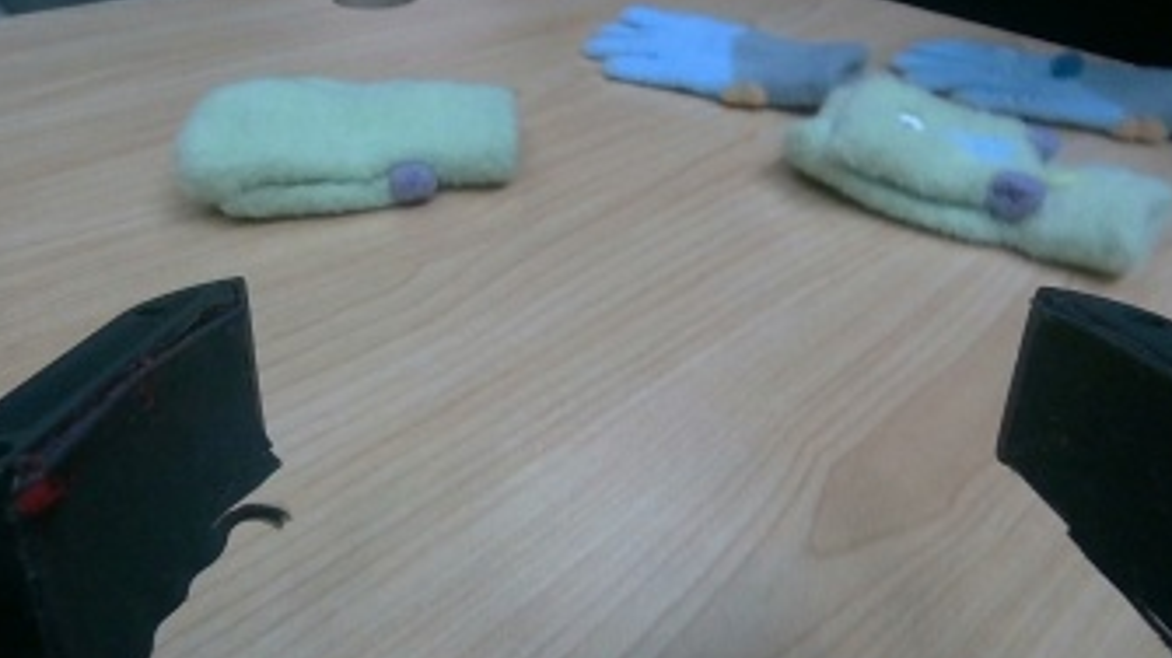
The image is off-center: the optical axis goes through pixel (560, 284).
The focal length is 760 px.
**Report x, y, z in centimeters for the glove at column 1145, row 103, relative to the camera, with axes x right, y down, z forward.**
(24.2, -7.5, 31.1)

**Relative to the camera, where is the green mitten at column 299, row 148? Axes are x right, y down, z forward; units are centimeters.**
(-8.3, -4.3, 24.2)

